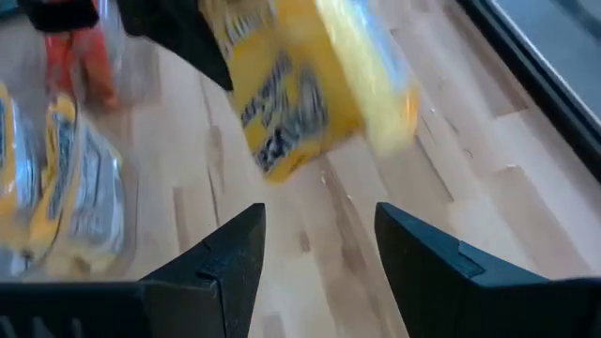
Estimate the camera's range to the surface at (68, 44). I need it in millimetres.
331 millimetres
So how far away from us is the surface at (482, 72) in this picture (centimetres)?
34.4 centimetres
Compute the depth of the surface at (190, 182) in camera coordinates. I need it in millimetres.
344 millimetres
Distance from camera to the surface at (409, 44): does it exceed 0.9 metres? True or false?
false
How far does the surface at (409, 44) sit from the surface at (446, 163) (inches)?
6.5 inches
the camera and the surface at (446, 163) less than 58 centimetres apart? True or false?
true
